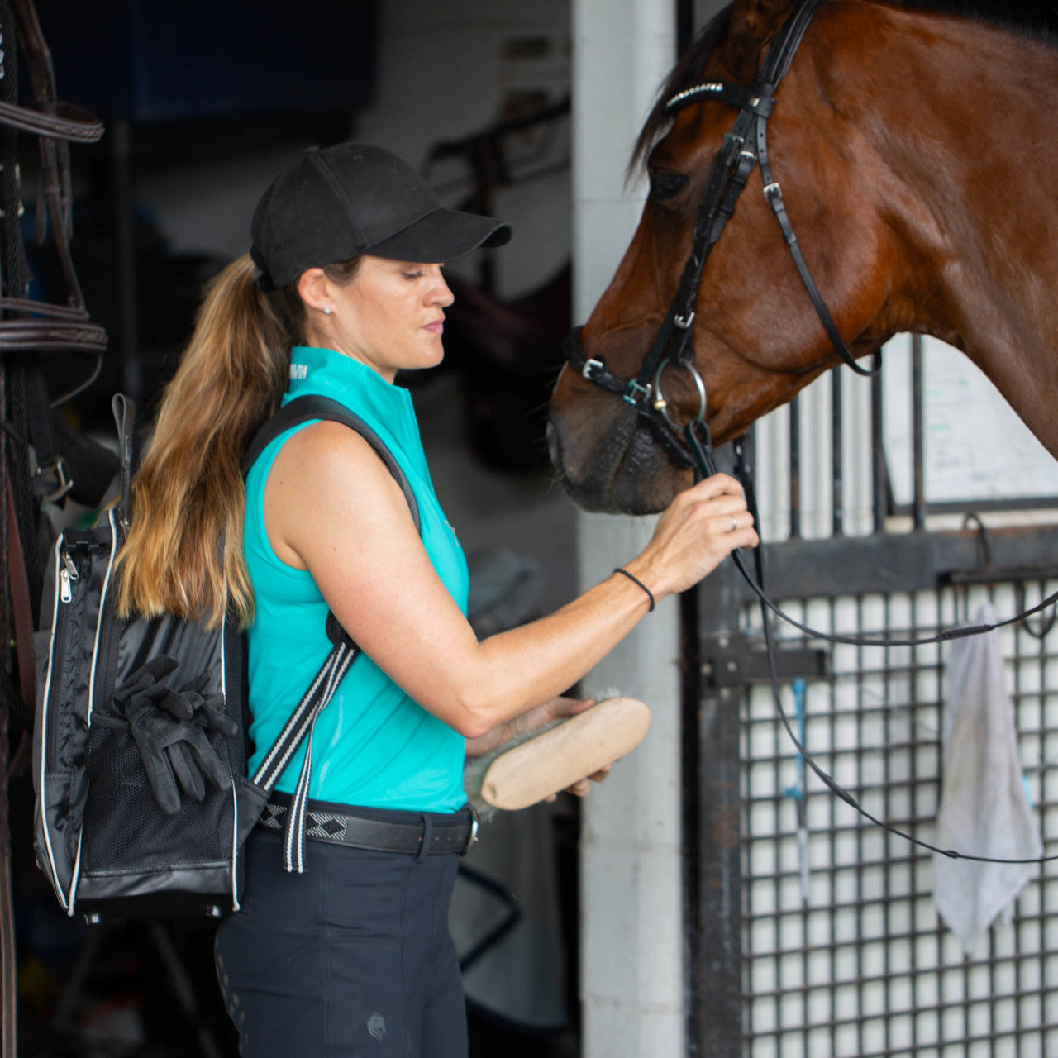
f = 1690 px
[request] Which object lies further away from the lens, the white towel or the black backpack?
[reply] the white towel
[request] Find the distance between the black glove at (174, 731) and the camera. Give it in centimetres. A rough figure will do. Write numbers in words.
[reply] one hundred sixty-six centimetres
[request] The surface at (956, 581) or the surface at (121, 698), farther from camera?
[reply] the surface at (956, 581)
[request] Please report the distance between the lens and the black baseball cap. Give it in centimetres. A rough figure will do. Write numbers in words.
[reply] one hundred seventy-one centimetres
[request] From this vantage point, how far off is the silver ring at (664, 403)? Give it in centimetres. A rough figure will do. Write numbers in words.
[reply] one hundred ninety centimetres
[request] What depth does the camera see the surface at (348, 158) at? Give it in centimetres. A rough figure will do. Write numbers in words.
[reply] one hundred seventy-five centimetres
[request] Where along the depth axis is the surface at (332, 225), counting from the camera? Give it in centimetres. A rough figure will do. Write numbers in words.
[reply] one hundred seventy-one centimetres
